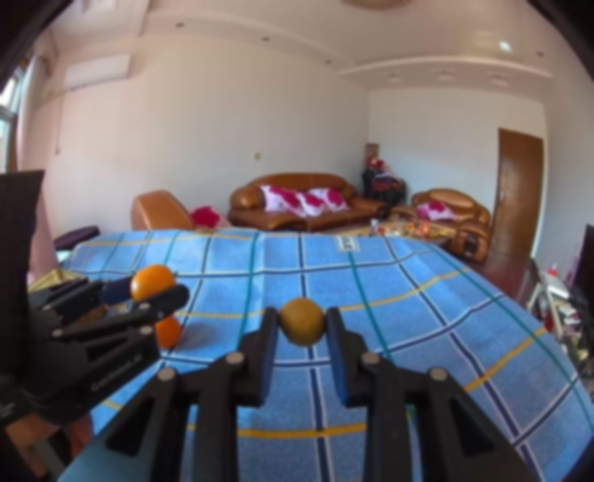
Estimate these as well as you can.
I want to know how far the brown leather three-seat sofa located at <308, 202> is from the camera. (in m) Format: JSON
{"result_m": 2.57}
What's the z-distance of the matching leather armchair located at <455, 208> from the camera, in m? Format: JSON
{"result_m": 2.71}
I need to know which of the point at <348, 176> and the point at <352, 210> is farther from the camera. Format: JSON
{"result": "point at <348, 176>"}
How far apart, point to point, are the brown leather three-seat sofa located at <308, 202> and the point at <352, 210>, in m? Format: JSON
{"result_m": 0.69}
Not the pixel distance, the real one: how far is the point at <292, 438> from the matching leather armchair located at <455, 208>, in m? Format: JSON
{"result_m": 3.54}
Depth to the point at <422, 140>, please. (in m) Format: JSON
{"result_m": 3.23}
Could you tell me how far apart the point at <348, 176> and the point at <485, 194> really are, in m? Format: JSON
{"result_m": 2.49}
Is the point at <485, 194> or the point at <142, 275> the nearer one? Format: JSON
{"result": "point at <142, 275>"}
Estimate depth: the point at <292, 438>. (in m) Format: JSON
{"result_m": 0.13}
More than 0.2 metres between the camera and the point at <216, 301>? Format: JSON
{"result": true}
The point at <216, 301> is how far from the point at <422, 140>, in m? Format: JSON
{"result_m": 4.26}
